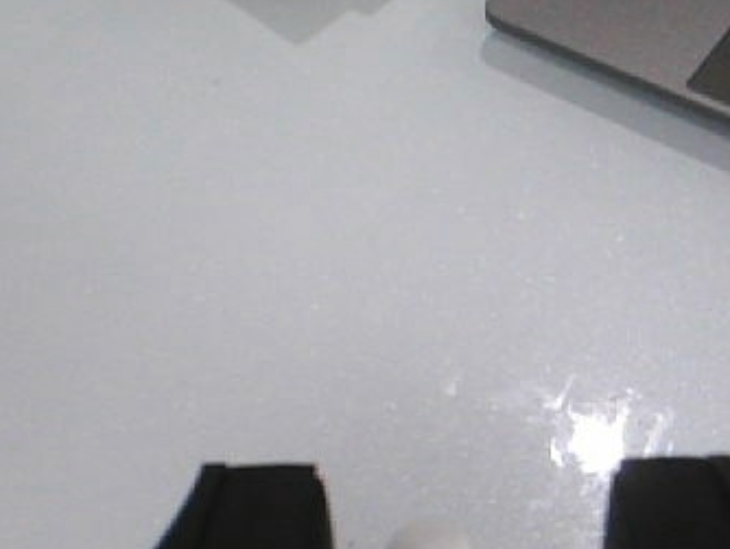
The actual distance between the point at [656, 31] and the point at [409, 372] is close to 16.5 cm.
The Euclidean distance from the point at [46, 407] to the point at [420, 261] measures 12.0 cm.
Seen from the camera, the point at [420, 261] lies at a depth of 34.5 cm.
The point at [569, 267] lies at roughly 33.8 cm from the camera.
A straight line from the point at [154, 239] to the point at [591, 366] would be 14.8 cm long.
The point at [46, 407] sits 32.3 cm from the camera.
As for the point at [409, 372] and the point at [656, 31], the farther away is the point at [656, 31].
In this image, the depth of the point at [591, 366] is roughly 31.5 cm.
